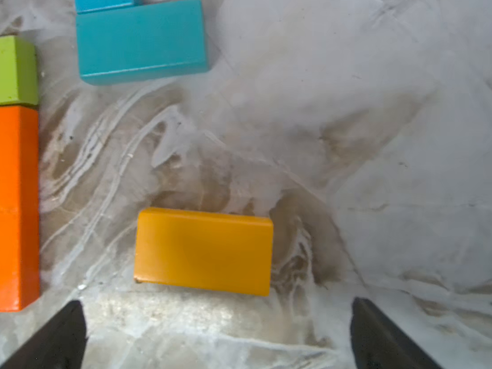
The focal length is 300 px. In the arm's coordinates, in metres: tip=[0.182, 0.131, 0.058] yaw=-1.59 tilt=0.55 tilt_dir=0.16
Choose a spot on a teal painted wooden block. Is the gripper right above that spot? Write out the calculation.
Teal painted wooden block: pixel (147, 41)
Spot straight below the gripper: (230, 279)
Offset right in the image ≈ -0.038 m
Offset up in the image ≈ 0.097 m
Image right, in the arm's axes = (cos(yaw), sin(yaw)) = (cos(-1.59), sin(-1.59)) = (-0.019, -1.000)
Image up, in the arm's axes = (-sin(yaw), cos(yaw)) = (1.000, -0.019)
Move = offset right * image right + offset up * image up = -0.038 * (-0.019, -1.000) + 0.097 * (1.000, -0.019) = (0.098, 0.036) m
New position = tip + move = (0.182, 0.131) + (0.098, 0.036) = (0.280, 0.167) m
Length of the move = sqrt(0.098^2 + 0.036^2) = 0.104 m
Lined up (within 0.02 m)? 0.104 >= 0.02, so no
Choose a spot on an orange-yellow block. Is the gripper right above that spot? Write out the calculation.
Orange-yellow block: pixel (197, 250)
Spot straight below the gripper: (230, 279)
Offset right in the image ≈ -0.014 m
Offset up in the image ≈ 0.011 m
Image right, in the arm's axes = (cos(yaw), sin(yaw)) = (cos(-1.59), sin(-1.59)) = (-0.019, -1.000)
Image up, in the arm's axes = (-sin(yaw), cos(yaw)) = (1.000, -0.019)
Move = offset right * image right + offset up * image up = -0.014 * (-0.019, -1.000) + 0.011 * (1.000, -0.019) = (0.011, 0.014) m
New position = tip + move = (0.182, 0.131) + (0.011, 0.014) = (0.193, 0.145) m
Length of the move = sqrt(0.011^2 + 0.014^2) = 0.018 m
Lined up (within 0.02 m)? 0.018 < 0.02, so yes
